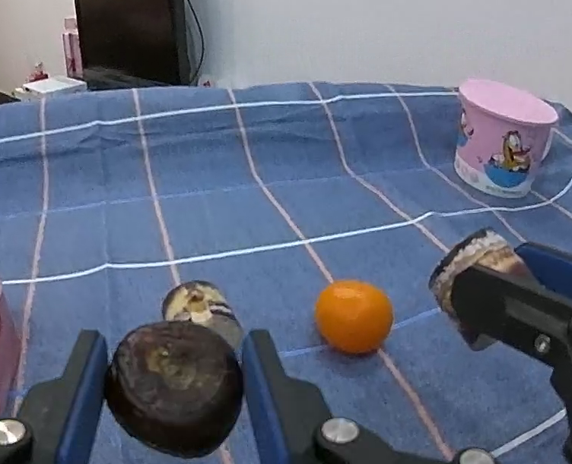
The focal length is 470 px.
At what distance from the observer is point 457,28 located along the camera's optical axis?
1016 millimetres

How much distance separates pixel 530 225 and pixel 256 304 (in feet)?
0.836

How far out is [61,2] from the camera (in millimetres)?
2204

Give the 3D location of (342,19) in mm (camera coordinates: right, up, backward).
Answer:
(186, 596, -1224)

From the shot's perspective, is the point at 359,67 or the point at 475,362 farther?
the point at 359,67

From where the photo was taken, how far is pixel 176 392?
104mm

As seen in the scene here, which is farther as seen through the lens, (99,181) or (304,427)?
(99,181)

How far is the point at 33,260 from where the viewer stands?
27.0 cm

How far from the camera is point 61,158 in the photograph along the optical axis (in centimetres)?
36.0

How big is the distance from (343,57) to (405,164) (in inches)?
37.04

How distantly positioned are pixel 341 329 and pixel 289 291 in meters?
0.056

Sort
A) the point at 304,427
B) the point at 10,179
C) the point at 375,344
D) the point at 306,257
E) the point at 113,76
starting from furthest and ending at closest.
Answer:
the point at 113,76
the point at 10,179
the point at 306,257
the point at 375,344
the point at 304,427

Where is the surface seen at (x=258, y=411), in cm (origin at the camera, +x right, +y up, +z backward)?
(-0.5, -3.9, -9.6)

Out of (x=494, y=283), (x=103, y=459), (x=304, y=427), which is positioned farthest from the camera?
(x=103, y=459)

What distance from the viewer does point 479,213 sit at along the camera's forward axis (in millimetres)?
366

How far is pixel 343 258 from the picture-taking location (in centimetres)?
29.8

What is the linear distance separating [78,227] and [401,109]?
333mm

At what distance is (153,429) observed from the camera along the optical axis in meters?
0.099

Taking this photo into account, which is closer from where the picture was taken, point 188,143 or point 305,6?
point 188,143

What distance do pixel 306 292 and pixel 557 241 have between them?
0.232 metres

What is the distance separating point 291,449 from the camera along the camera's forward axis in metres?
0.078

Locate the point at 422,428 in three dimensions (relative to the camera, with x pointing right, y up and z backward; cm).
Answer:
(6.4, -8.5, -18.8)

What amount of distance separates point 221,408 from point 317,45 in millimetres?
1357
